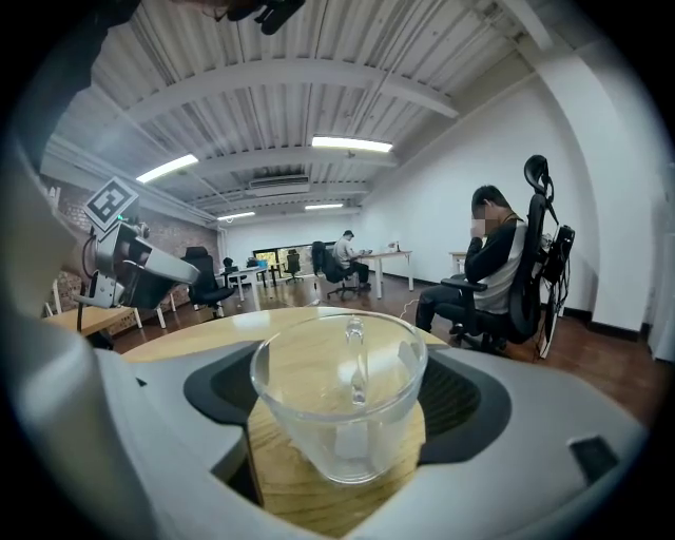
The distance between the lens and pixel (314, 184) is 3.9 metres.
Pixel (231, 187) appears at a camera distance of 3.2 metres.
Of pixel (401, 190) and pixel (381, 195), the lower depth value goes to pixel (401, 190).
From pixel (384, 130) to pixel (381, 195) it is 1.8 metres.
distance from pixel (231, 187) to pixel (215, 173) is roughly 1.2 metres
From the lens, pixel (215, 173) is about 2.1 metres away.
The distance between the lens and pixel (346, 301) is 2.6 metres.
